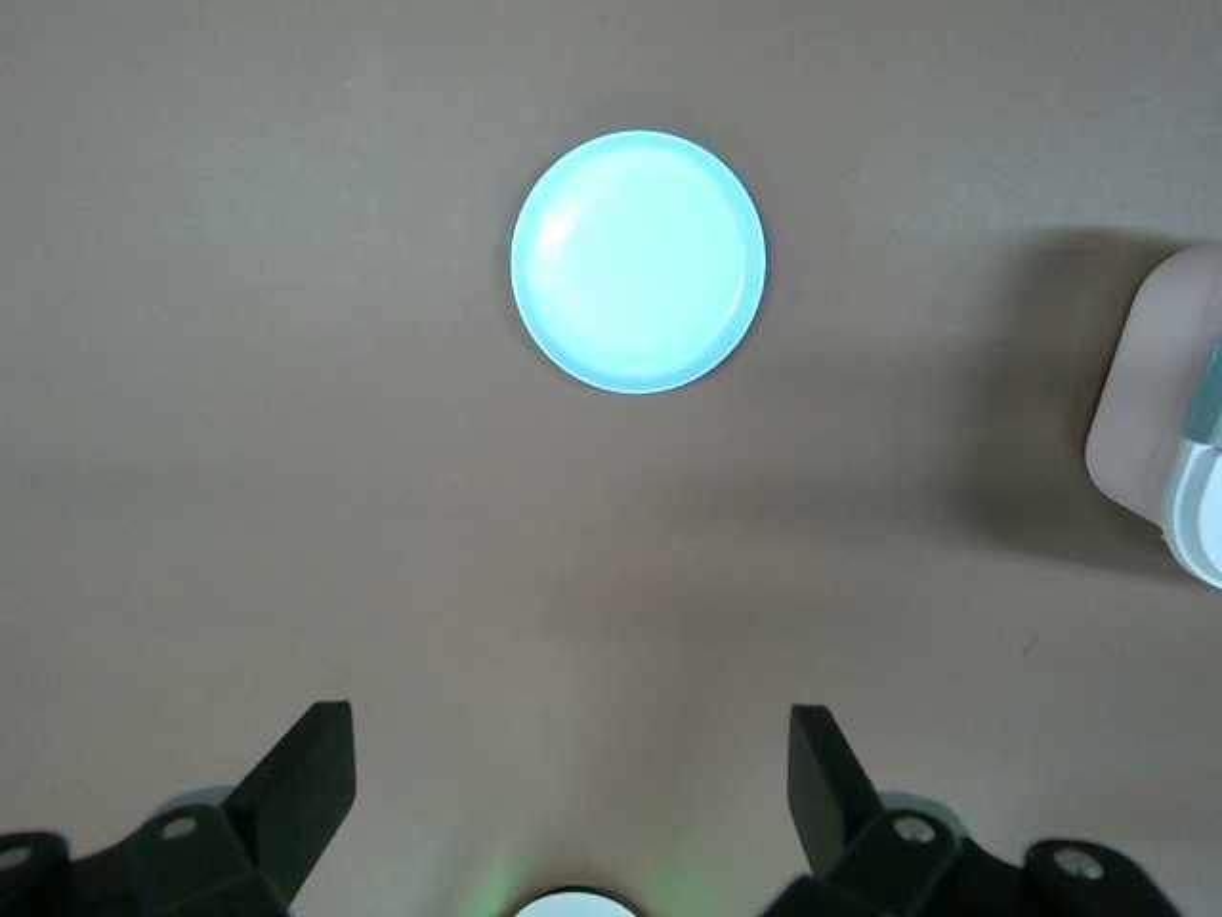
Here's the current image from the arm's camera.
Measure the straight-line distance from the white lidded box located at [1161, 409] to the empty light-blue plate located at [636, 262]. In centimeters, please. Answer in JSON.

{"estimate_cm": 36.8}

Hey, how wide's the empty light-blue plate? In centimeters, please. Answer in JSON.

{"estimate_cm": 18.5}

